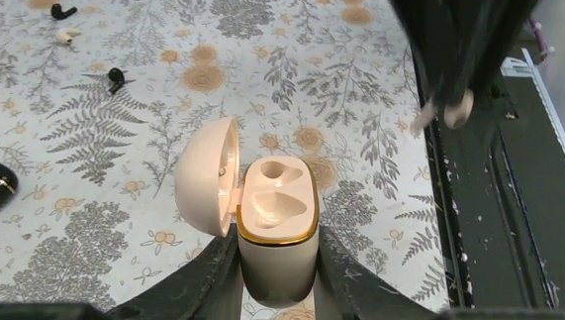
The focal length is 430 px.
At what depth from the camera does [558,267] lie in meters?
0.331

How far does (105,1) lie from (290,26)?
24.5 centimetres

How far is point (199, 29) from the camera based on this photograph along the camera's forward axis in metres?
0.527

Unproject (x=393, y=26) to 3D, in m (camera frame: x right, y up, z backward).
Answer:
(0.139, 0.167, -0.541)

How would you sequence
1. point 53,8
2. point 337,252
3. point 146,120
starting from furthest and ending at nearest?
point 53,8 → point 146,120 → point 337,252

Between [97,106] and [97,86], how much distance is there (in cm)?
3.1

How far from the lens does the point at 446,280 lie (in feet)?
1.077

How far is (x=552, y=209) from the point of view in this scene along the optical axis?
36.7 centimetres

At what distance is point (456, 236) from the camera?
1.161ft

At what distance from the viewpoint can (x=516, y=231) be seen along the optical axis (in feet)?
1.169

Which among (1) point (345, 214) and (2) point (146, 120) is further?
(2) point (146, 120)

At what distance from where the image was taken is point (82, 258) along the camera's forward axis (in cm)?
33.3

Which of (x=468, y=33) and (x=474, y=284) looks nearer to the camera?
(x=468, y=33)

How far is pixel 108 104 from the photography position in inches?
17.38

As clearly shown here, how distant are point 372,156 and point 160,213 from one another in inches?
7.91

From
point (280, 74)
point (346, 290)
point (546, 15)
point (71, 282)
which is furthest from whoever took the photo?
point (546, 15)

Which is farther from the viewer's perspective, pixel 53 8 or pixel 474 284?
pixel 53 8

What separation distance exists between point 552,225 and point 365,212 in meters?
0.159

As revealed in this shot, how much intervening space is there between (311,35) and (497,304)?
358 millimetres

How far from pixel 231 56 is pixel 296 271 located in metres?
0.415

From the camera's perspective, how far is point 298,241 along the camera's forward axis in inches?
4.19

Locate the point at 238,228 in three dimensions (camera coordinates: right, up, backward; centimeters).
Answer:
(-1.1, -1.8, -11.0)

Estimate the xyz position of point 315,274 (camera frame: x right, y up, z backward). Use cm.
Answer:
(0.9, -3.2, -11.9)
